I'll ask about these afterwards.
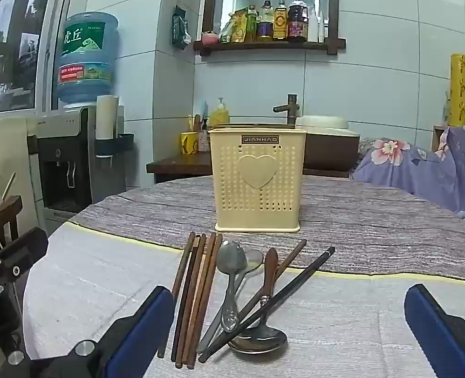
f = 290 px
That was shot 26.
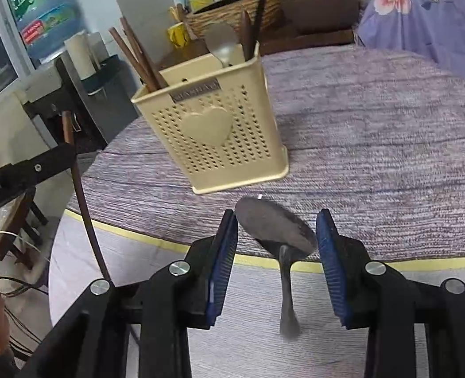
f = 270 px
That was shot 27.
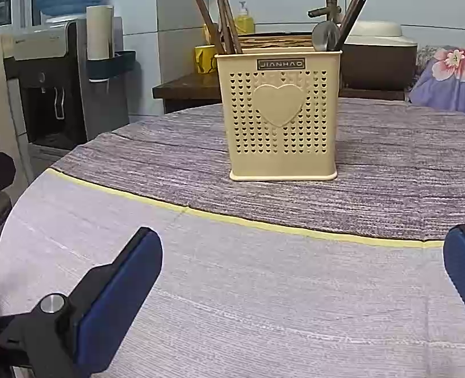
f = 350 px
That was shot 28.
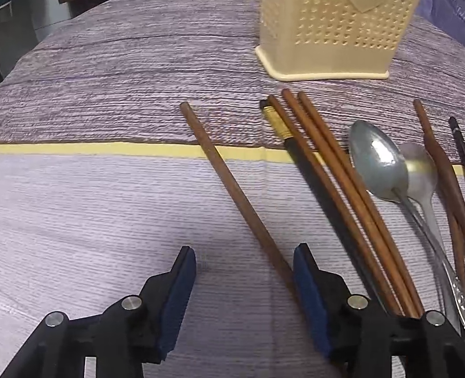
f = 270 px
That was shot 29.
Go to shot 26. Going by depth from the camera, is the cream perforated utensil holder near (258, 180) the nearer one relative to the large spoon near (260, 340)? no
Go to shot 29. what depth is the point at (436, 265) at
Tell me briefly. Approximately 0.122 meters.
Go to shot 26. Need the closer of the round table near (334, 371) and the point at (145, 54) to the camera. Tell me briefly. The round table near (334, 371), it seems.
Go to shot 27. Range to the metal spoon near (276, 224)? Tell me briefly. Estimated at 0.115 meters.
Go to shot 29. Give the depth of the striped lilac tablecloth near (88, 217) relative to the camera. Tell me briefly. The camera is 0.141 meters from the striped lilac tablecloth near (88, 217).
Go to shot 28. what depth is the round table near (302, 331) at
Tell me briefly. The round table near (302, 331) sits about 0.222 meters away.
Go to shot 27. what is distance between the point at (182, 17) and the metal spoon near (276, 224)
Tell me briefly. The distance is about 1.313 meters.
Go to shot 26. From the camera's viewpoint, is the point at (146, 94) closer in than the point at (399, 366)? no
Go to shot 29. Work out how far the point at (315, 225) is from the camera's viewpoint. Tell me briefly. I'd estimate 0.141 meters.
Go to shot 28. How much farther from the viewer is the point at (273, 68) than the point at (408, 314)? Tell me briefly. That's about 0.154 meters.
